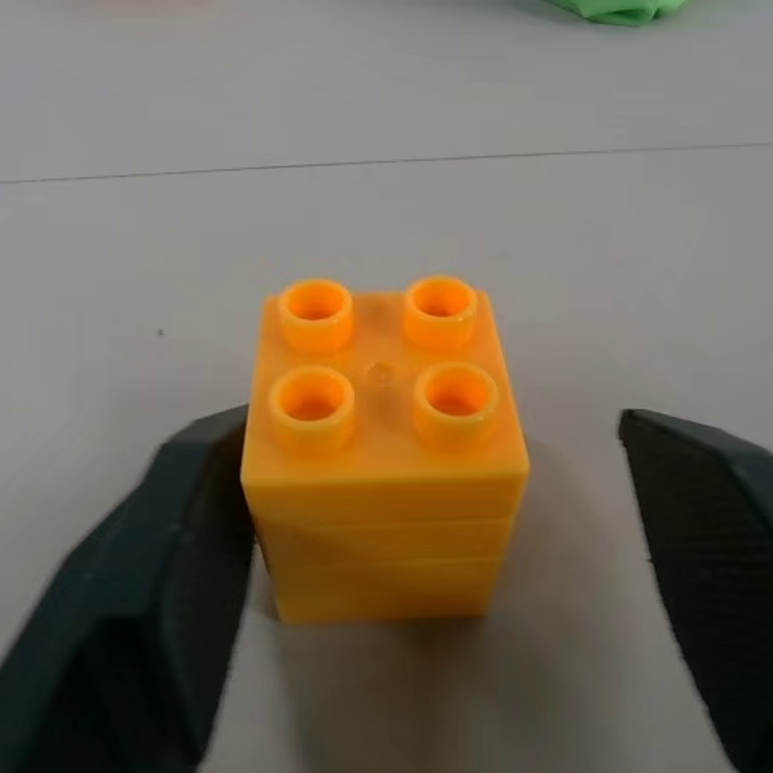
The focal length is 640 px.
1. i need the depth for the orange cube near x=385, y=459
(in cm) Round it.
7
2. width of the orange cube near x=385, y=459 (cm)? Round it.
3
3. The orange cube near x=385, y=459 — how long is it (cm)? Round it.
5
